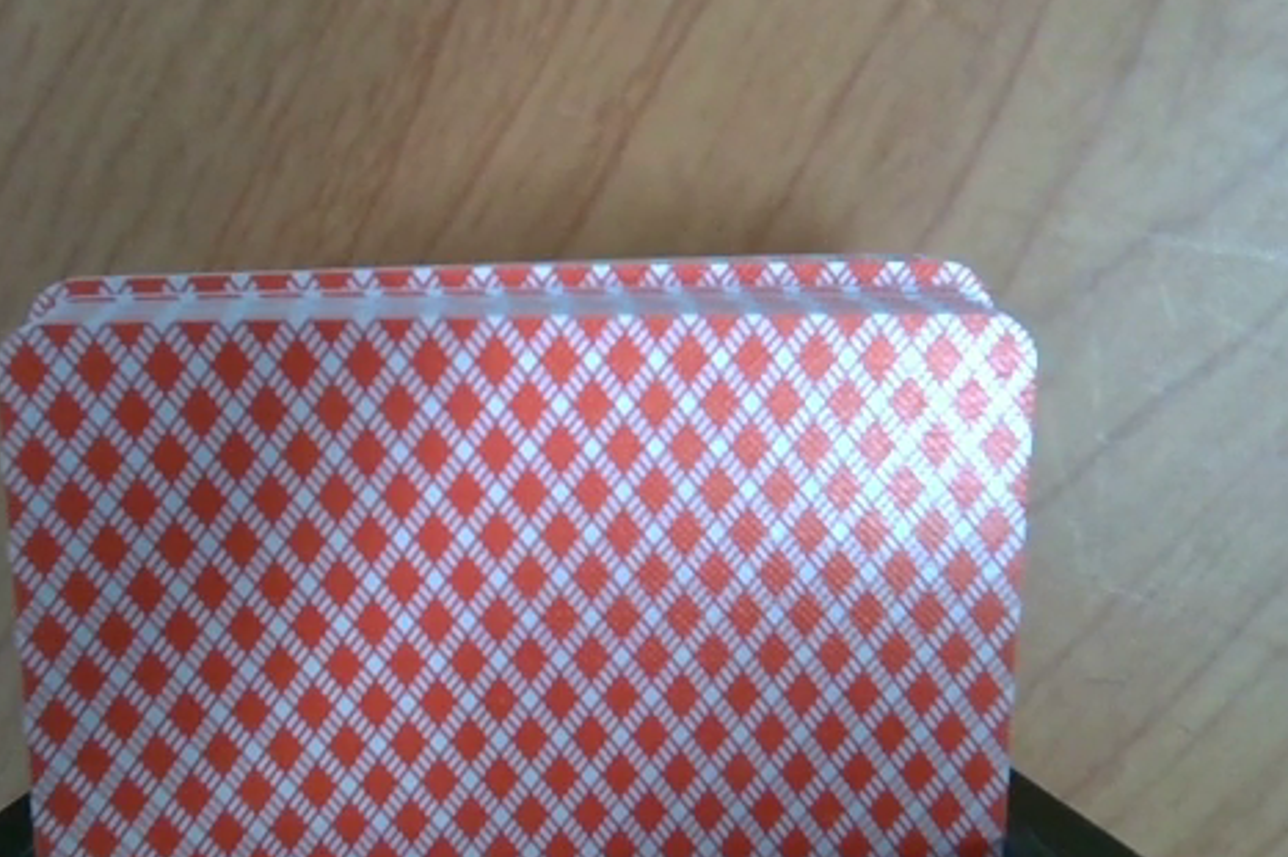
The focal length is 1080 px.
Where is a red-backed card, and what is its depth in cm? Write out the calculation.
Pixel: (519, 635)
Edges: (23, 662), (1010, 662)
Span in pixels = 1010 - 23 = 987 px
Real span ≈ 6.4 cm
Distance = focal length · real span / span in pixels = 1080 · 6.4 / 987 = 7.0 cm
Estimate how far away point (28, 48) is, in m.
0.091
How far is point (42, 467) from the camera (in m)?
0.067
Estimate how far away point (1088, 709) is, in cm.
9.2
